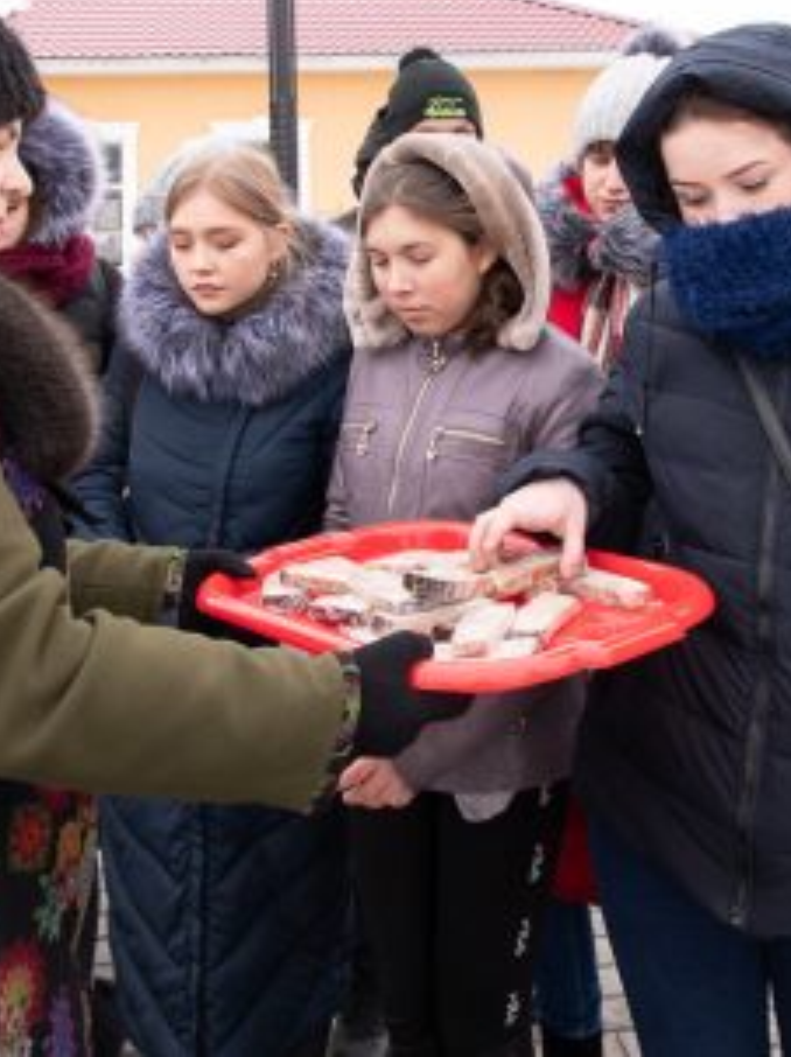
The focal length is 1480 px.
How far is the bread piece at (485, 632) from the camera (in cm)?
204.9
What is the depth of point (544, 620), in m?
2.133
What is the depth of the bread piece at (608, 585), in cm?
224.4
